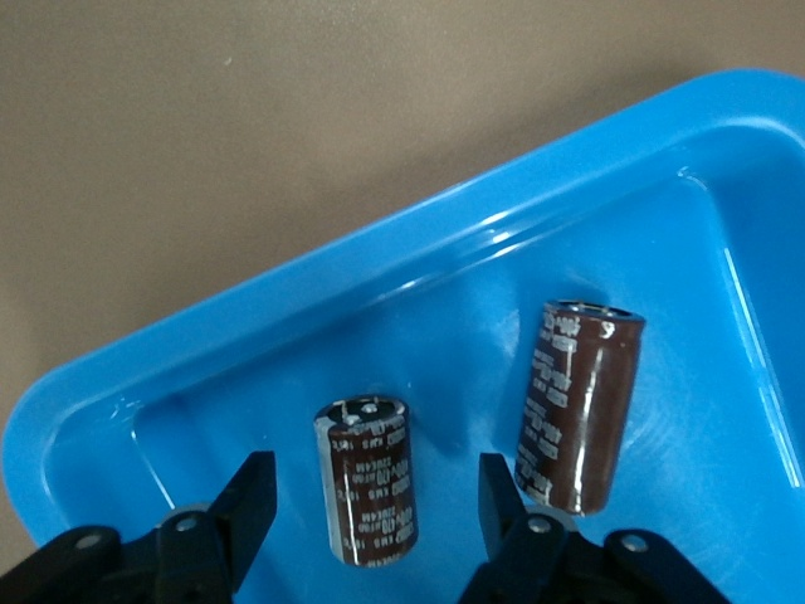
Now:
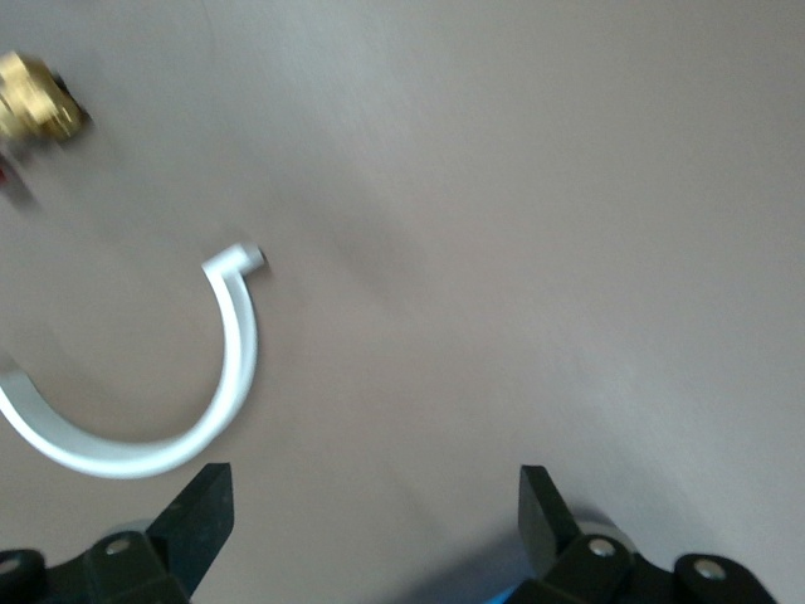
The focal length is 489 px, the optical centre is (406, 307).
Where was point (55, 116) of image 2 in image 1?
out of view
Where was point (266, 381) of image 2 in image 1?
out of view
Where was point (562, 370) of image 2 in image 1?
out of view
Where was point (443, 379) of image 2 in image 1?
out of view
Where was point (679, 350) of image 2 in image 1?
out of view
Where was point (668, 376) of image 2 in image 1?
out of view
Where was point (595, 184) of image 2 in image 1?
out of view
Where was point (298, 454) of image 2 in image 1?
out of view
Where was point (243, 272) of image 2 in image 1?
out of view
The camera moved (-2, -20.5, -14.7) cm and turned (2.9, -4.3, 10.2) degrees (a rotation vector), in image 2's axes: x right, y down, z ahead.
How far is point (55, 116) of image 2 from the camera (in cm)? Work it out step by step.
Match in image 1: out of view, so can't triangulate
Depth ~ 26.8 cm
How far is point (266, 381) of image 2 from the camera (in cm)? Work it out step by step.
Match in image 1: out of view, so can't triangulate
Depth ~ 29.9 cm
